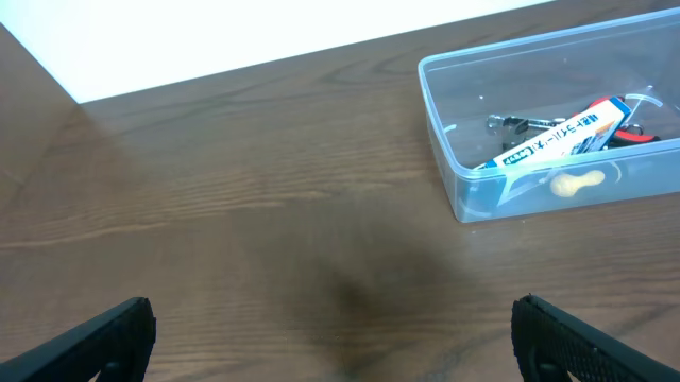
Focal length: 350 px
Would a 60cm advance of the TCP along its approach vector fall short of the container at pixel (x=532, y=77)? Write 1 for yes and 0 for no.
0
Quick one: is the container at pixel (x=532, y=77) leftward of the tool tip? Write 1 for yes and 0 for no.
0
